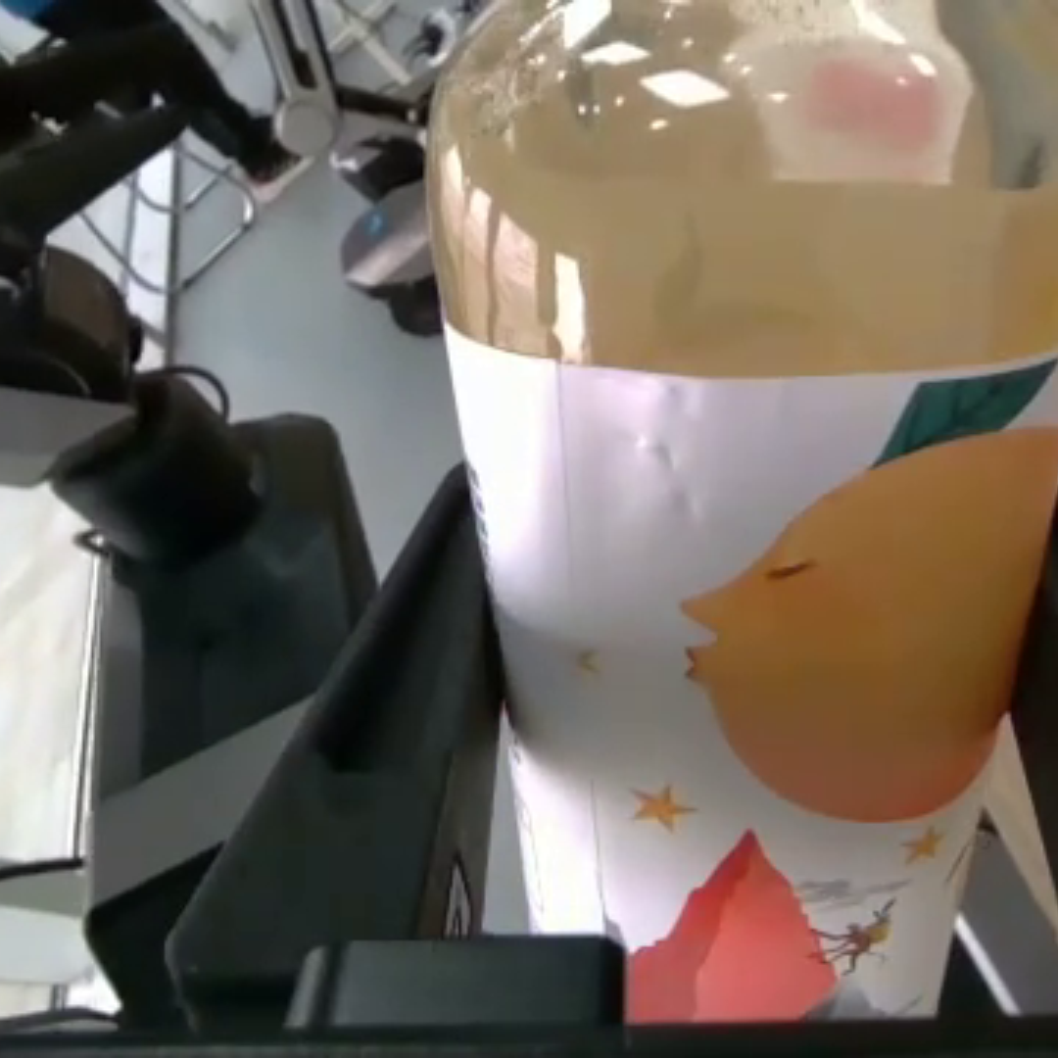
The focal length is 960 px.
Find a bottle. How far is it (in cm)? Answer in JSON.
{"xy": [780, 504], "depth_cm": 7.6}
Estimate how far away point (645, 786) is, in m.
0.093
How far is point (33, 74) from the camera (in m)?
0.390
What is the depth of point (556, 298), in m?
0.072
